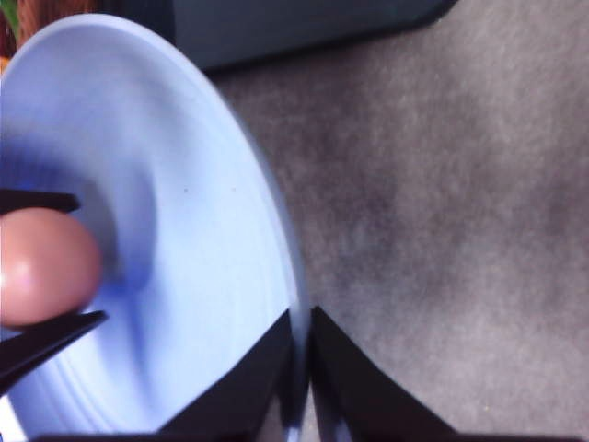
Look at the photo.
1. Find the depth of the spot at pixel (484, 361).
160 millimetres
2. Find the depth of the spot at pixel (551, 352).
147 millimetres
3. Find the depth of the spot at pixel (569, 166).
145 millimetres
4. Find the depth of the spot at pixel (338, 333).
104 millimetres
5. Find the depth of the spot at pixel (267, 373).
83 millimetres
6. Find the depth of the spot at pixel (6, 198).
166 millimetres
